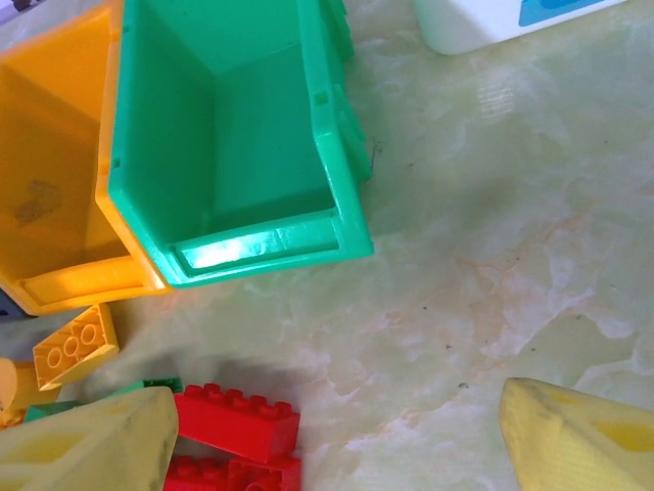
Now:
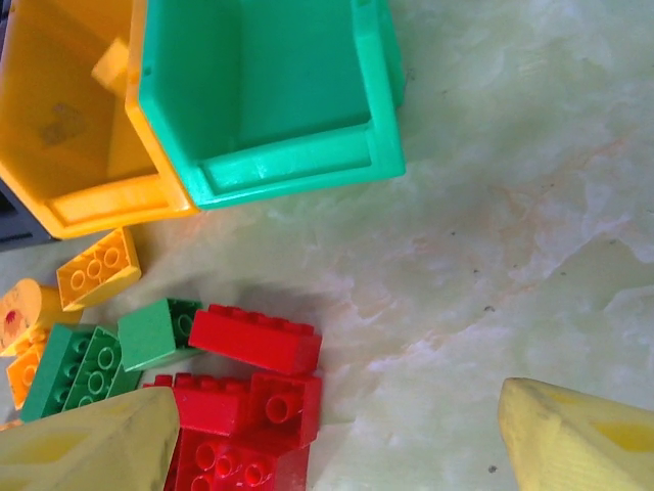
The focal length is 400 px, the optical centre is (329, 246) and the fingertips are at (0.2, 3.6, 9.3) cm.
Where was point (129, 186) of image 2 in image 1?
[103, 266]
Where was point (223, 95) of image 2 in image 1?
[196, 171]
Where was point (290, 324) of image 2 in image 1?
[267, 407]
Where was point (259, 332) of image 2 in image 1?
[235, 418]
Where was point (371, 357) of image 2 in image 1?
[349, 436]
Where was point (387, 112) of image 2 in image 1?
[351, 198]
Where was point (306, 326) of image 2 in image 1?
[283, 406]
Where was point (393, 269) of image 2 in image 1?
[368, 344]
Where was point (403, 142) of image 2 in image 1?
[369, 221]
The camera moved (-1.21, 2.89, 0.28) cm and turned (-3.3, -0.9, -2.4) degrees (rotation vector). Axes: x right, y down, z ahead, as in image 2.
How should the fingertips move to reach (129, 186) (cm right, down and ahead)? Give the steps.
Match in image 1: (103, 266)
Lens distortion: small
With the camera's turn undone = (103, 266) rotated by (3.3, 0.9, 2.4) degrees = (111, 234)
Shift in y = 234 - 186 = 48 px
Pixels from centre = 234 - 246 = -12 px
Depth = (focal length * move down - pixels from centre * move ahead) / shift = (400 * 2.89 - (-12) * 0.28) / 48 = (1156 - (-3.36)) / 48 = 1159.36 / 48 = 24.2 cm
Right of the camera ≈ -12.3 cm
Down from the camera ≈ -3.6 cm
Offset = (right, down, depth) - fingertips = (-12.3, -3.6, 24.2) - (0.2, 3.6, 9.3) = (-12.5, -7.2, 14.9) cm
Would the fingertips close on that exact spot? no
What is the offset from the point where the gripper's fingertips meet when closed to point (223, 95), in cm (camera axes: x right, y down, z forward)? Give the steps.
Match in image 1: (196, 171)
Lens distortion: small
With the camera's turn undone = (196, 171) rotated by (3.3, 0.9, 2.4) degrees = (205, 142)
Shift in y = 142 - 95 = 47 px
Pixels from centre = 142 - 246 = -104 px
Depth = (focal length * move down - pixels from centre * move ahead) / shift = (400 * 2.89 - (-104) * 0.28) / 47 = (1156 - (-29.12)) / 47 = 1185.12 / 47 = 25.2 cm
Right of the camera = (x - centre x) * depth / focal length = (223 - 329) * 25.2 / 400 = -6.7 cm
Down from the camera = (y - centre y) * depth / focal length = (95 - 246) * 25.2 / 400 = -9.5 cm
Offset = (right, down, depth) - fingertips = (-6.7, -9.5, 25.2) - (0.2, 3.6, 9.3) = (-6.9, -13.1, 15.9) cm
Would the fingertips close on that exact spot? no
